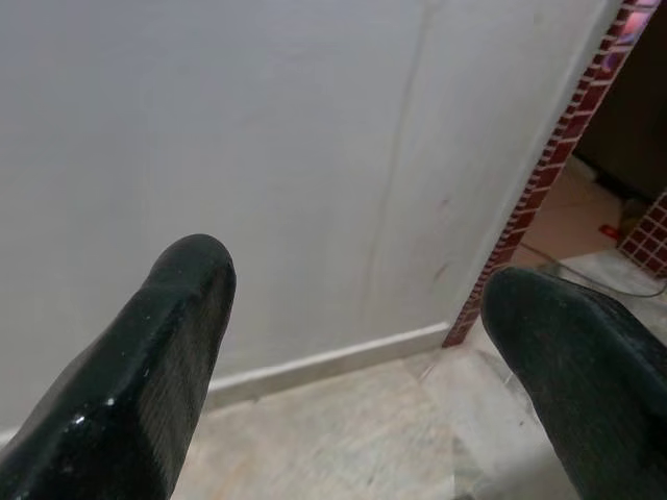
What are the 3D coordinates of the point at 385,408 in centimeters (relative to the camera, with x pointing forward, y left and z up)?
(95.6, -10.5, -36.0)

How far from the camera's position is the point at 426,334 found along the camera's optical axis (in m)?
1.03

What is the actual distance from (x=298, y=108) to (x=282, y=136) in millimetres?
42

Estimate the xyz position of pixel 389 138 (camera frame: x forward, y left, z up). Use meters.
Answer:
(0.628, -0.075, 0.165)

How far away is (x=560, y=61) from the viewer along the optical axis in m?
0.66

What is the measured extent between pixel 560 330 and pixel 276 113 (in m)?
0.51

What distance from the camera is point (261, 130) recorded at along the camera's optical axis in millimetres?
542

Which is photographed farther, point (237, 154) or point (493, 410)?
point (493, 410)

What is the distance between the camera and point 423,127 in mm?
642

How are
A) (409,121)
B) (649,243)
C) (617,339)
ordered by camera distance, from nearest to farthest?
(617,339) → (409,121) → (649,243)

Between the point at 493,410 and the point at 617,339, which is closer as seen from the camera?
the point at 617,339

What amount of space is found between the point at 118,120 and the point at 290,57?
0.681 ft

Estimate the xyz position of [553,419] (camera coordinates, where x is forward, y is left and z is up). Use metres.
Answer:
(0.080, -0.041, -0.032)

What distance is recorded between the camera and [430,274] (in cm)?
89.8

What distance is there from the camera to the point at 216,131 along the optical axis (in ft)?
1.71

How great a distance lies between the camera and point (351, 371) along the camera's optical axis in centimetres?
100.3

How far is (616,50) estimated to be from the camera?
2.122 ft

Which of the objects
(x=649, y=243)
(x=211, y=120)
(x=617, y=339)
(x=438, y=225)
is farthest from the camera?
(x=649, y=243)

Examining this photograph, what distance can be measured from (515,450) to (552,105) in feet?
2.37

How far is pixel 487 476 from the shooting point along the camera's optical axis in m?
0.89

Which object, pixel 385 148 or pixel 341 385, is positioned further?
pixel 341 385

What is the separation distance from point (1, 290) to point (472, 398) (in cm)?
93.8

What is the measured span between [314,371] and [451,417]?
1.092ft
